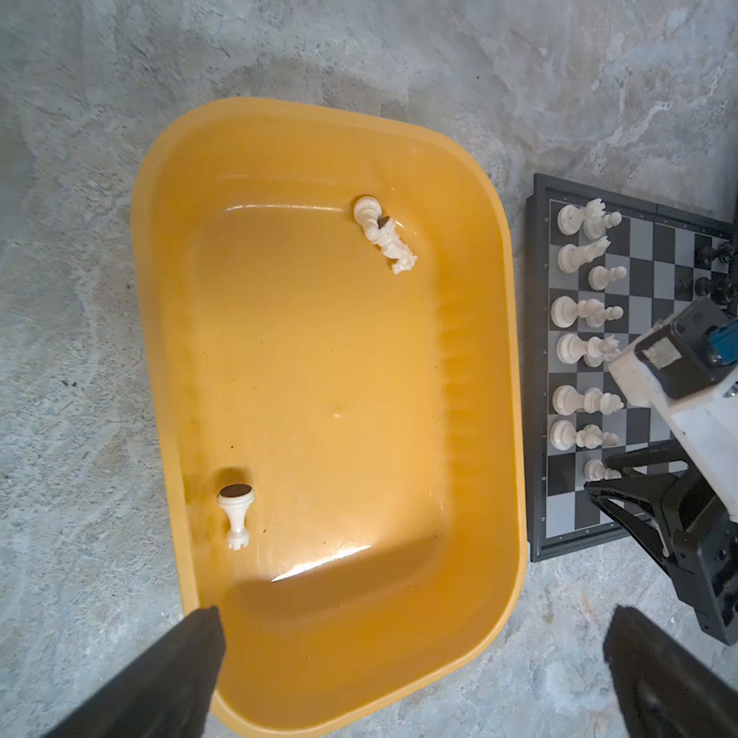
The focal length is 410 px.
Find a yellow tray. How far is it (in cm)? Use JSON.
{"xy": [483, 448], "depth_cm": 24.2}
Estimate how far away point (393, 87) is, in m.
0.25
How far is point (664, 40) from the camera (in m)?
0.36
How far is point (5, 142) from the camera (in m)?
0.17
